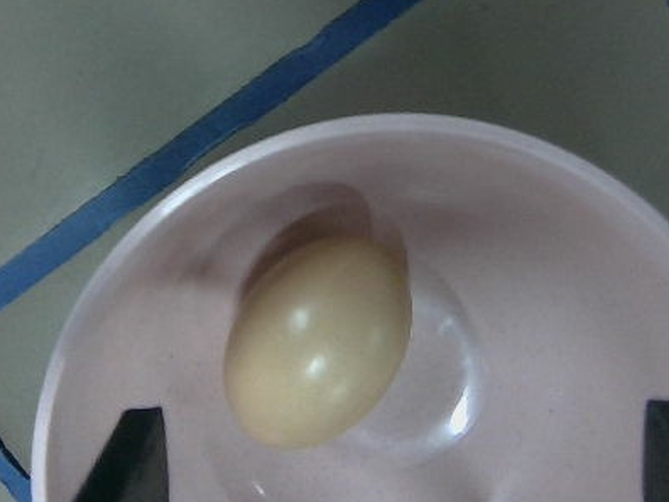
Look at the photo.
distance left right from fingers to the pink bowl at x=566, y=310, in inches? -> Probably 1.8 inches right.
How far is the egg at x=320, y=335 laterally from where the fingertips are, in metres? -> Roughly 0.017 metres left.
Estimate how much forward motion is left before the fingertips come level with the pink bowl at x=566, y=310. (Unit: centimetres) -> Estimated 4.4 centimetres.
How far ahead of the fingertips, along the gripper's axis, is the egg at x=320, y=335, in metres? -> About 0.031 metres.
